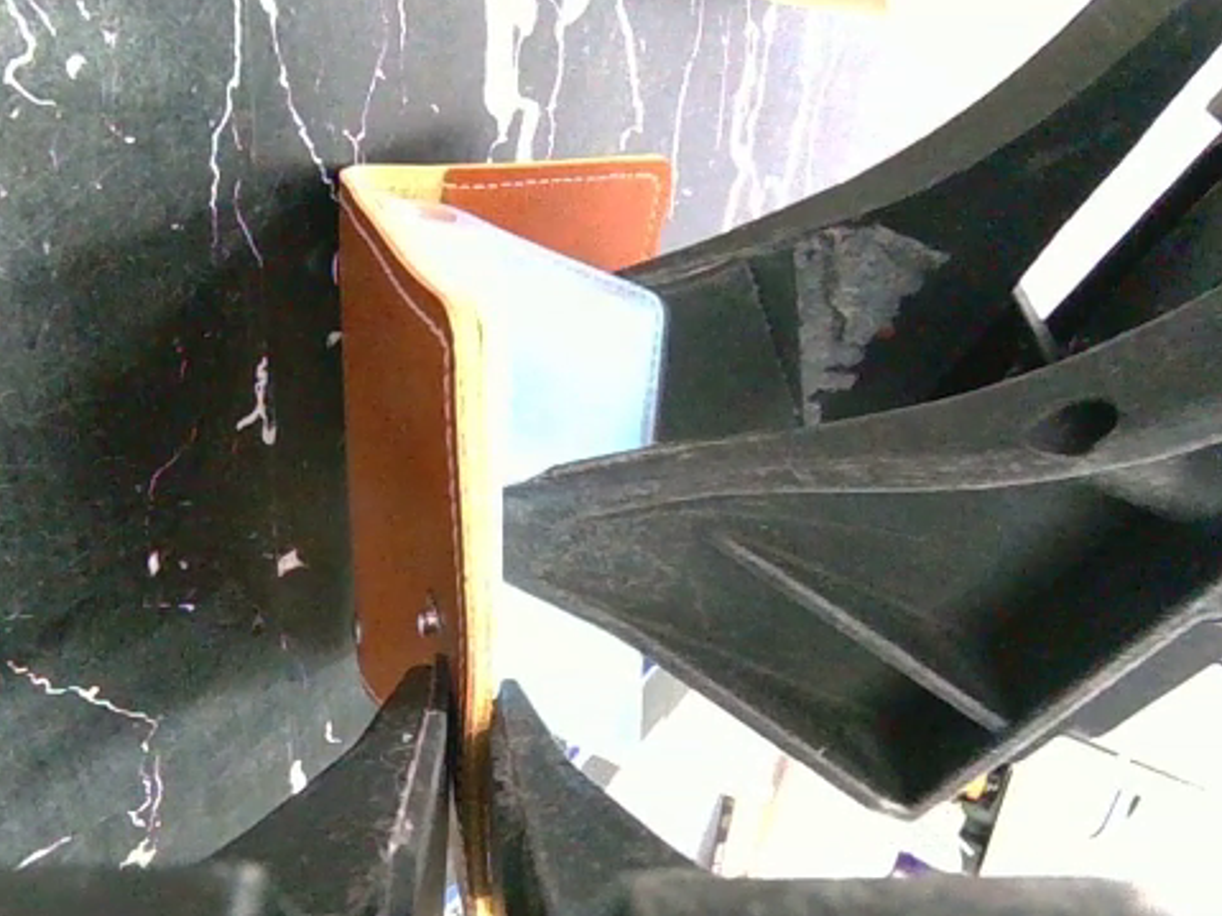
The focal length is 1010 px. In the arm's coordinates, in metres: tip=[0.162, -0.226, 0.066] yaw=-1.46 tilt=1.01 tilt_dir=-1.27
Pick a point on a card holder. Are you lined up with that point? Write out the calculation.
Card holder: pixel (409, 455)
Going straight down, the gripper lands at: (210, 565)
Error right in the image ≈ 0.002 m
Error up in the image ≈ 0.037 m
Image right, in the arm's axes = (cos(yaw), sin(yaw)) = (cos(-1.46), sin(-1.46)) = (0.111, -0.994)
Image up, in the arm's axes = (-sin(yaw), cos(yaw)) = (0.994, 0.111)
Move = error right × image right + error up × image up = 0.002 × (0.111, -0.994) + 0.037 × (0.994, 0.111) = (0.037, 0.002) m
Target = tip + move = (0.162, -0.226) + (0.037, 0.002) = (0.199, -0.224) m
Length of the move = √(0.037² + 0.002²) = 0.037 m
Lined up (within 0.02 m)? 0.037 ≥ 0.02, so no
